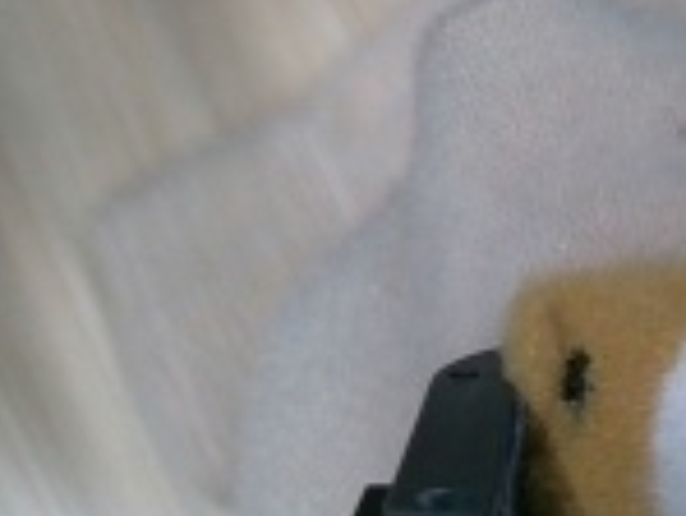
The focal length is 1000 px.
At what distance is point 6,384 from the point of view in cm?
23.1

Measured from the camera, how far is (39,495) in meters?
0.22

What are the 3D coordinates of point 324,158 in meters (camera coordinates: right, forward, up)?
(-0.003, 0.228, 0.021)

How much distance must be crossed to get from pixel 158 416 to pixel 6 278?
47 mm

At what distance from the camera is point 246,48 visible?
253 millimetres

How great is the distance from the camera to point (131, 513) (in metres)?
0.22

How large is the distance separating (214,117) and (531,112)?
154mm

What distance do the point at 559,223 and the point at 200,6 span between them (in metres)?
0.18

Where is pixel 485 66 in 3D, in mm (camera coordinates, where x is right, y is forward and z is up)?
(15, 105, 20)

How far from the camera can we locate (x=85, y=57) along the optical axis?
257 millimetres

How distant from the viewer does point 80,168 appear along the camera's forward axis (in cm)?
24.7

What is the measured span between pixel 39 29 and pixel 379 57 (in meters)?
0.08

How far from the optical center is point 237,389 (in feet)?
0.67

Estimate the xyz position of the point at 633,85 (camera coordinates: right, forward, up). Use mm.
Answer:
(30, 102, 18)

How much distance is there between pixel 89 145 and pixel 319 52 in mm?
56

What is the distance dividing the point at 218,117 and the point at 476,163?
0.502ft

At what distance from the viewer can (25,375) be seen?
23.1 cm

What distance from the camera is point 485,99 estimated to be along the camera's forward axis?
0.339ft
